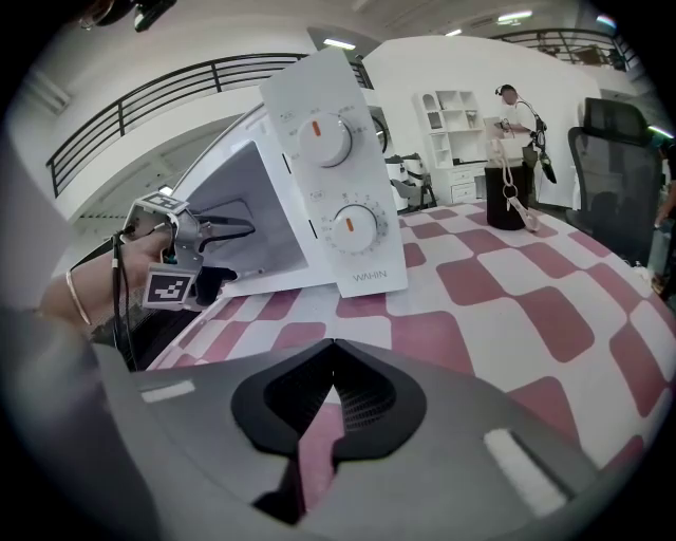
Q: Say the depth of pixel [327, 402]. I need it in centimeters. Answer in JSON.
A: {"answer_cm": 11.2}
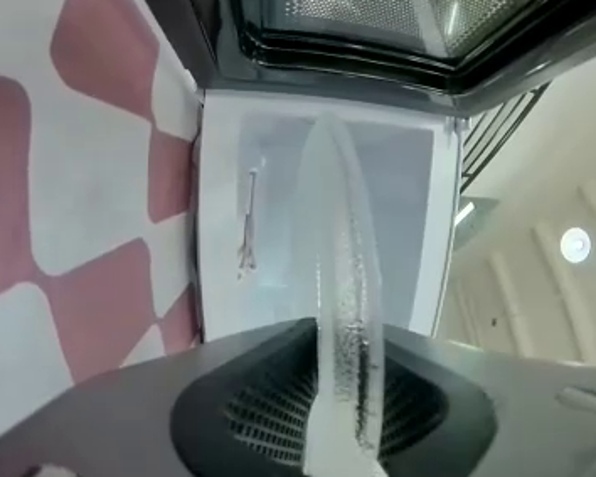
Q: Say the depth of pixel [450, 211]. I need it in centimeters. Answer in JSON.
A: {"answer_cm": 20.9}
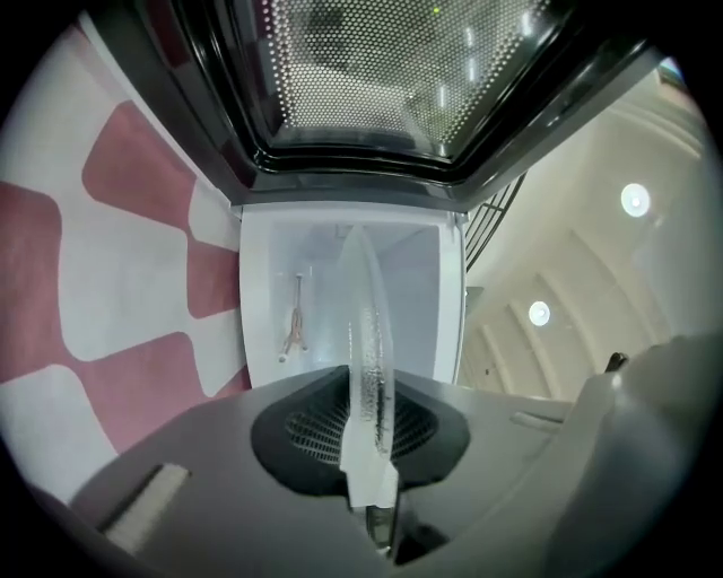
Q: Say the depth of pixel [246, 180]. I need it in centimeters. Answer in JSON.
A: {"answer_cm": 10.1}
